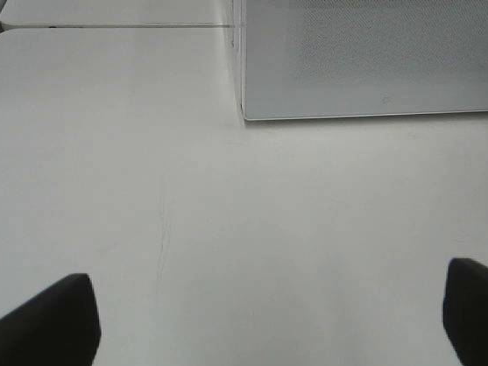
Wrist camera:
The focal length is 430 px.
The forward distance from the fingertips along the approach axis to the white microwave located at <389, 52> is 387 mm.
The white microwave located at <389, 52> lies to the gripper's right.
